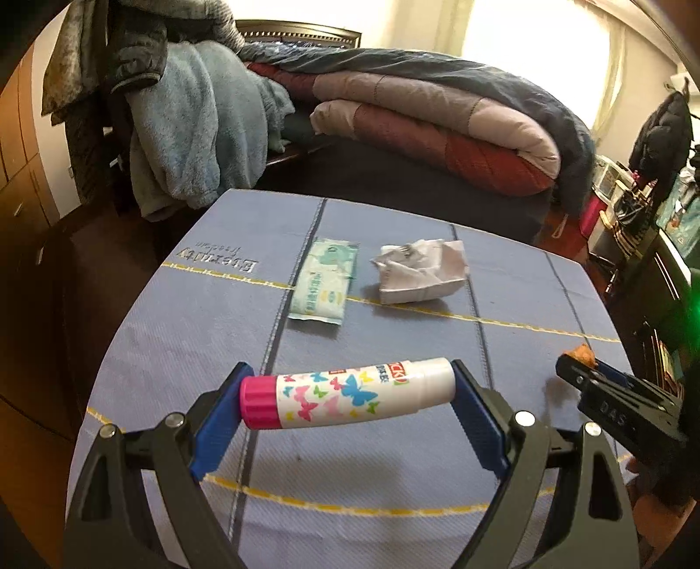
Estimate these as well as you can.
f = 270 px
How wide is the green wipes packet, so I know how far to open the claw? Tell me briefly.
Probably around 0.041 meters.

From the camera's point of view, is the green wipes packet or the pink cap farther away? Tell me briefly.
Probably the green wipes packet.

Checking: how far is the green wipes packet at <319, 295> from the glue stick at <399, 388>? Tell me briefly.
Close to 0.120 meters.

